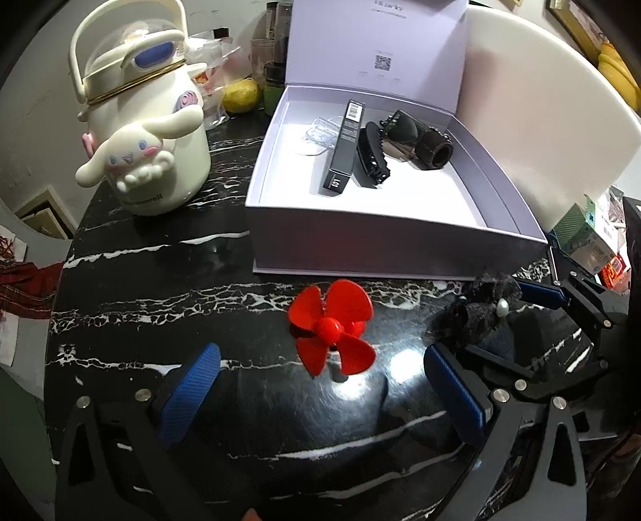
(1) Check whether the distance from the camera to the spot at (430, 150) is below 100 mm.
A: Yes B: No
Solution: B: No
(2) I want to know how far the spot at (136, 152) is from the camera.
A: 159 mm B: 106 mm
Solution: B: 106 mm
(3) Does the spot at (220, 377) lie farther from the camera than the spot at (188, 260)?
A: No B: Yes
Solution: A: No
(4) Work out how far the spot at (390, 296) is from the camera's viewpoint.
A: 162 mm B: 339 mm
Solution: A: 162 mm
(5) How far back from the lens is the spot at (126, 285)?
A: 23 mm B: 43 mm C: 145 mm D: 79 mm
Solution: C: 145 mm
